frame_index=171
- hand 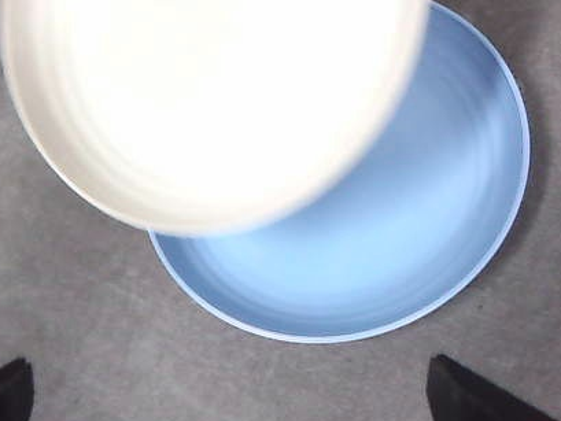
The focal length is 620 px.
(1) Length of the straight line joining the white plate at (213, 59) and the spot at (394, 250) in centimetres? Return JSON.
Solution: {"value_cm": 13.1}
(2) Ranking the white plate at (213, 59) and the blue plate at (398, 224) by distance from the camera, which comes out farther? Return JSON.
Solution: {"value": "blue plate"}
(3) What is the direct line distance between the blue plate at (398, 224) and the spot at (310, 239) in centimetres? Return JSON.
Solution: {"value_cm": 4.6}
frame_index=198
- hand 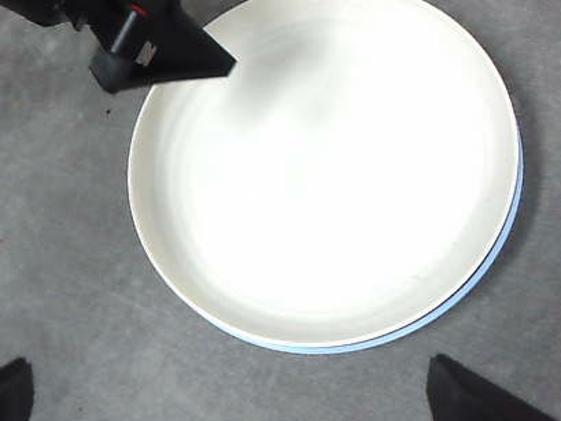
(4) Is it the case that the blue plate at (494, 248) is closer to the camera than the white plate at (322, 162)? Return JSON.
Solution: {"value": true}
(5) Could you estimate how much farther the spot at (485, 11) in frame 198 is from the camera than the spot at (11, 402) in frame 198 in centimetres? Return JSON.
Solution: {"value_cm": 27.0}
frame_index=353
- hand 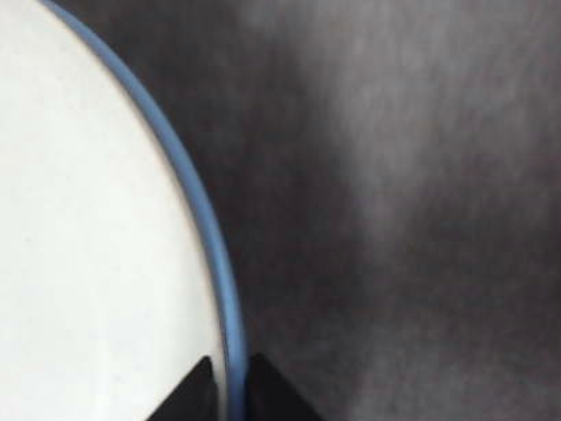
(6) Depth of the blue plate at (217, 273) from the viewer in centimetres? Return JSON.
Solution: {"value_cm": 12.1}
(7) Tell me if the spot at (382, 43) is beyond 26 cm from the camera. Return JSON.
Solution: {"value": false}
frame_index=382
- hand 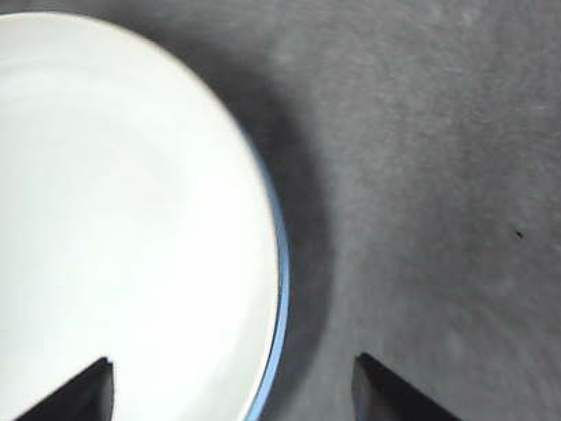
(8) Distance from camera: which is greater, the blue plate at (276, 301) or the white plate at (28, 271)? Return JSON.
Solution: {"value": "white plate"}
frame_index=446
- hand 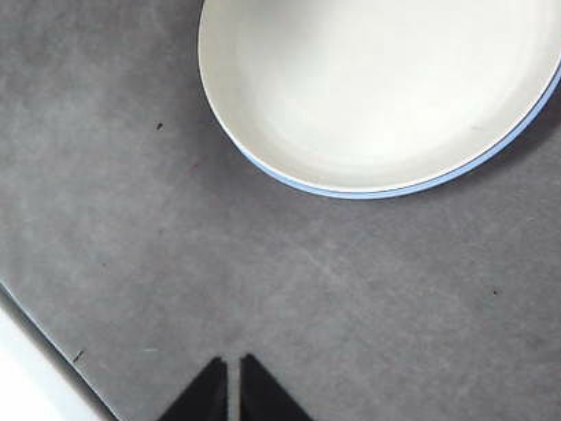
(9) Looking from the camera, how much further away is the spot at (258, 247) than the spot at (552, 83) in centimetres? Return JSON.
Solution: {"value_cm": 4.9}
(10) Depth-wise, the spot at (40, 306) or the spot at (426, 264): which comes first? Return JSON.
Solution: {"value": "spot at (426, 264)"}
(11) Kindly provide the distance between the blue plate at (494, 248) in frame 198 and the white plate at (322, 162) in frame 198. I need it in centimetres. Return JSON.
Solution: {"value_cm": 10.6}
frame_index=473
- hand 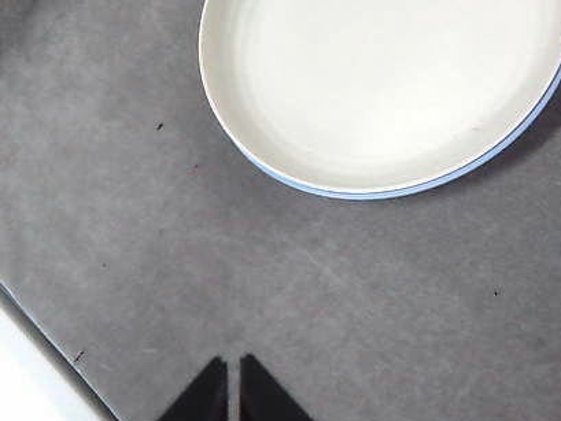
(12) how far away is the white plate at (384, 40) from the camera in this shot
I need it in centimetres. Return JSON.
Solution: {"value_cm": 37.1}
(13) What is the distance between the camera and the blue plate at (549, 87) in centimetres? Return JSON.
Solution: {"value_cm": 31.2}
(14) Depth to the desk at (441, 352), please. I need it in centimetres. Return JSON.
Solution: {"value_cm": 31.4}
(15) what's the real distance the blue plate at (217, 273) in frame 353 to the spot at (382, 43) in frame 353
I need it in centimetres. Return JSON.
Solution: {"value_cm": 7.9}
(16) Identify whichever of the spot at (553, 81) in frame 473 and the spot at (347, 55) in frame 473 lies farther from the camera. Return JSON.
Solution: {"value": "spot at (347, 55) in frame 473"}
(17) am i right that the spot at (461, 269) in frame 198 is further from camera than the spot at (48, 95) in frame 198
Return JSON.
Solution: {"value": false}
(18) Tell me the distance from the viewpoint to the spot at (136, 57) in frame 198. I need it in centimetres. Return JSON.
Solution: {"value_cm": 29.3}
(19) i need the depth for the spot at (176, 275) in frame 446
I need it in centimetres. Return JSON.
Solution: {"value_cm": 37.0}
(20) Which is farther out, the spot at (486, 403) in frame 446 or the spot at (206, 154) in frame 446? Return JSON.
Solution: {"value": "spot at (206, 154) in frame 446"}
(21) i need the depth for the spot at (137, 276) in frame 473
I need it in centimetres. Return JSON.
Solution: {"value_cm": 37.7}
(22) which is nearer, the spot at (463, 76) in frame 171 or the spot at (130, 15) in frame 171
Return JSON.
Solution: {"value": "spot at (130, 15) in frame 171"}
